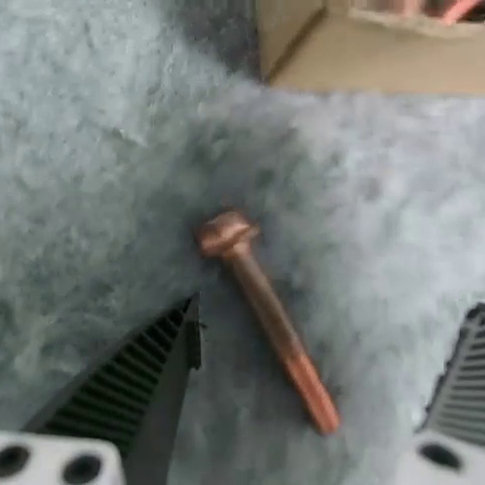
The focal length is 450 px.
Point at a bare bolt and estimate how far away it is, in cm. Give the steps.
Location: (266, 319)
Edges: (214, 217), (330, 395)
Size in the image = √((330 − 214)² + (395 − 217)²) = 212 px
Physical size ≈ 6.8 cm
Distance = focal length × physical size ÷ size in the image = 450 × 6.8 ÷ 212 = 14.4 cm
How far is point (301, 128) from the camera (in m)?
0.16
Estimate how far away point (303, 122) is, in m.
0.16
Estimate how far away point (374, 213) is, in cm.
15.9
